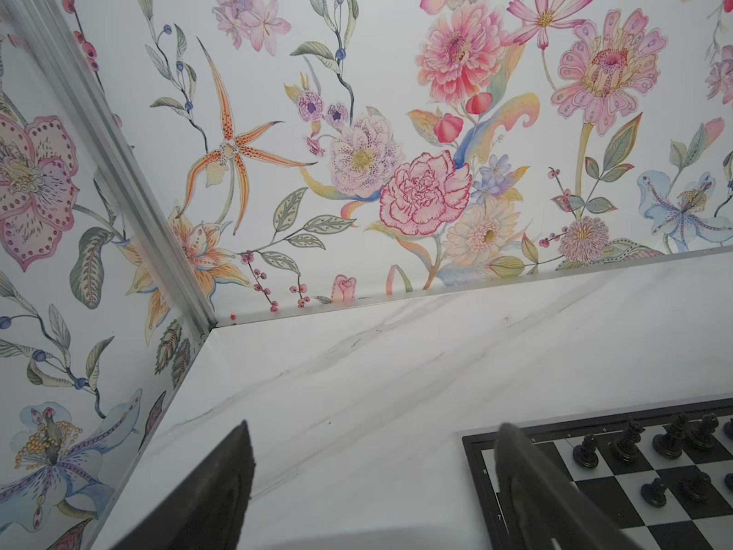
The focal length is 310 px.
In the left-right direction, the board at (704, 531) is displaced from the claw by 25.7 centimetres to the right.
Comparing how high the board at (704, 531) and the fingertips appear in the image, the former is lower.
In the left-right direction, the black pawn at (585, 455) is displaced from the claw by 19.5 centimetres to the right.
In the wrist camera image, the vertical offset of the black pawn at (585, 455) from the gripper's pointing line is 18.2 centimetres down.
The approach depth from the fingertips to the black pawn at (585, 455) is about 11.6 centimetres.
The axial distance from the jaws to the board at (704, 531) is 6.3 centimetres.
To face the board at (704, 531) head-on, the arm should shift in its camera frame down.
